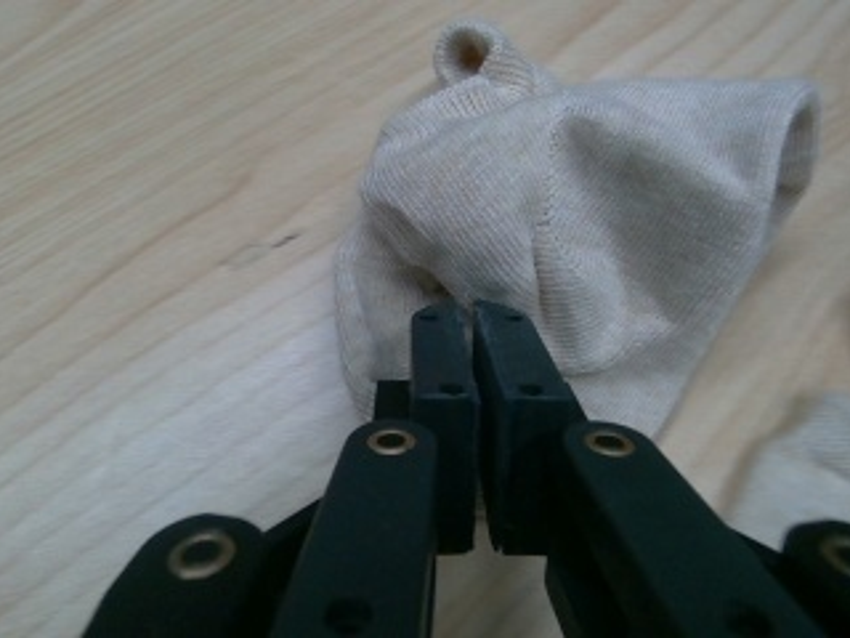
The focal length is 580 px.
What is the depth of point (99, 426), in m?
0.114
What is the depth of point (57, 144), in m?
0.146
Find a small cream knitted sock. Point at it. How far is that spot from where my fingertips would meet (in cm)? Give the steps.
Where the fingertips would meet: at (458, 357), depth: about 11.4 cm
Small cream knitted sock: at (585, 203), depth: about 9.3 cm
Forward = object depth - fingertip depth = 9.3 - 11.4 = -2.1 cm
Right of the fingertips: about 1.9 cm
Down from the fingertips: about -2.6 cm
Total distance = sqrt(forward^2 + right^2 + down^2) = sqrt((-2.1)^2 + 1.9^2 + (-2.6)^2) = 3.8 cm
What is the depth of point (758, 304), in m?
0.120
